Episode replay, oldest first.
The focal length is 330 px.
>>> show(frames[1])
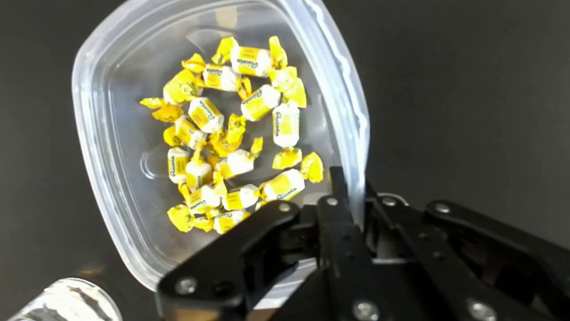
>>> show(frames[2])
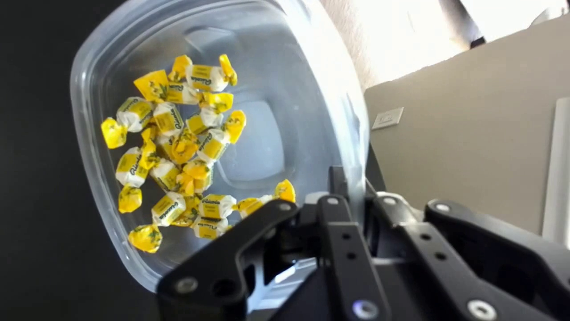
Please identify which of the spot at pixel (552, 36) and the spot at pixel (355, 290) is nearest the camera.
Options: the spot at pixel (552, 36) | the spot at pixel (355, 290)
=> the spot at pixel (355, 290)
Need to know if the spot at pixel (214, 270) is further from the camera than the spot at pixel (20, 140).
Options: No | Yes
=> No
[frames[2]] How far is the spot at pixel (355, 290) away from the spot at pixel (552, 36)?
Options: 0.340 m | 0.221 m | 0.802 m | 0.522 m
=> 0.802 m
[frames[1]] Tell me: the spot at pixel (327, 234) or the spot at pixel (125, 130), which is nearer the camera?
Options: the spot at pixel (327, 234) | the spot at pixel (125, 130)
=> the spot at pixel (327, 234)
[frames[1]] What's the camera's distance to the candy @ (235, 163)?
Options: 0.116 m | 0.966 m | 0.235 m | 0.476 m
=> 0.235 m
